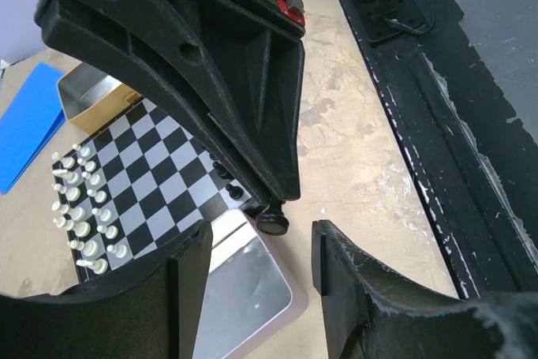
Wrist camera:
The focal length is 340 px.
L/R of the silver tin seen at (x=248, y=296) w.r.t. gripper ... Left.
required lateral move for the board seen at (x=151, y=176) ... Left.
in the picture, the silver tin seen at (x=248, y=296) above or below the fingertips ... Below.
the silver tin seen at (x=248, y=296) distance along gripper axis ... 6.0 centimetres.
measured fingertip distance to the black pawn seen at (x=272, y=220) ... 0.8 centimetres.
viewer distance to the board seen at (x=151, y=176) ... 44.1 centimetres.
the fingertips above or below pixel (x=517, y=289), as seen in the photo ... Above.
